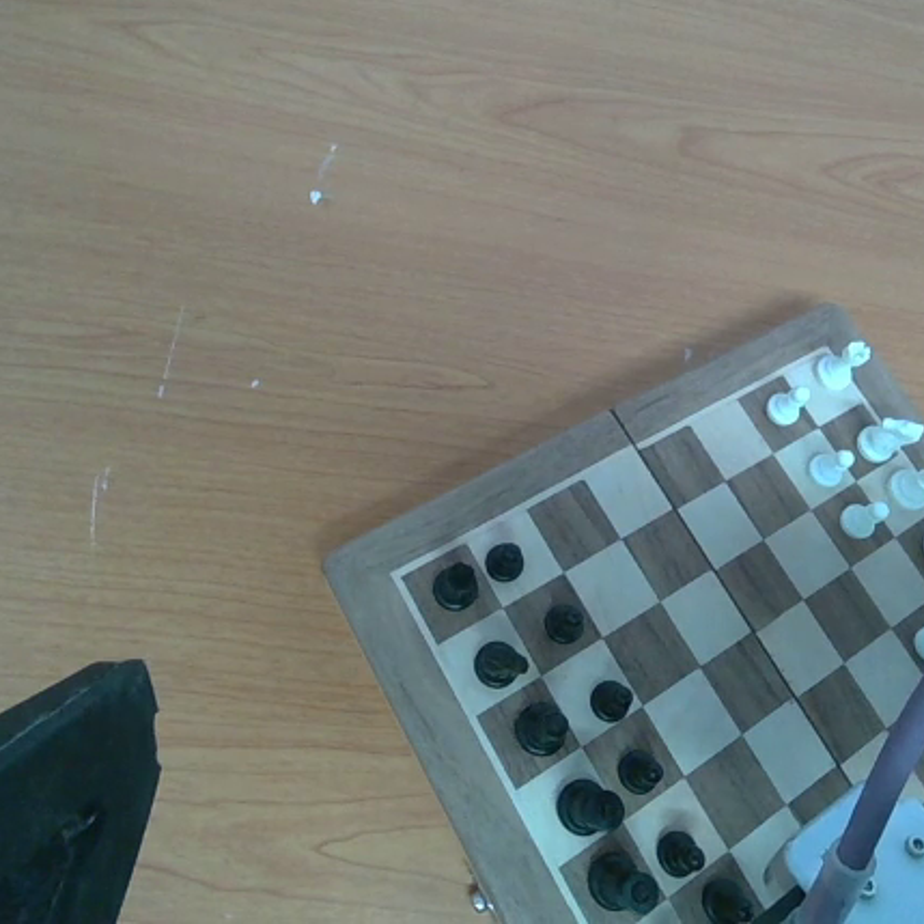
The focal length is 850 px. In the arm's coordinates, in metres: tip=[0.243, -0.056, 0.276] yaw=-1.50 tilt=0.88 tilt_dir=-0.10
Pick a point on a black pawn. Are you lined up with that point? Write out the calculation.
Black pawn: at (586, 810)
Spot straight below the gripper: (410, 774)
Gap right in the image: about 0.062 m
Gap up in the image: about -0.013 m
Image right, in the arm's axes = (cos(yaw), sin(yaw)) = (cos(-1.50), sin(-1.50)) = (0.071, -0.997)
Image up, in the arm's axes = (-sin(yaw), cos(yaw)) = (0.997, 0.071)
Move = gap right * image right + gap up * image up = 0.062 * (0.071, -0.997) + (-0.013) * (0.997, 0.071) = (-0.009, -0.063) m
New position = tip + move = (0.243, -0.056) + (-0.009, -0.063) = (0.234, -0.119) m
Distance to move = sqrt((-0.009)^2 + (-0.063)^2) = 0.064 m
Lined up (within 0.02 m)? 0.064 >= 0.02, so no
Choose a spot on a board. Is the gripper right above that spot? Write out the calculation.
Board: at (754, 627)
Spot straight below the gripper: (410, 774)
Gap right in the image: about 0.140 m
Gap up in the image: about 0.056 m
Image right, in the arm's axes = (cos(yaw), sin(yaw)) = (cos(-1.50), sin(-1.50)) = (0.071, -0.997)
Image up, in the arm's axes = (-sin(yaw), cos(yaw)) = (0.997, 0.071)
Move = gap right * image right + gap up * image up = 0.140 * (0.071, -0.997) + 0.056 * (0.997, 0.071) = (0.066, -0.136) m
New position = tip + move = (0.243, -0.056) + (0.066, -0.136) = (0.309, -0.192) m
Distance to move = sqrt(0.066^2 + (-0.136)^2) = 0.151 m
Lined up (within 0.02 m)? 0.151 >= 0.02, so no
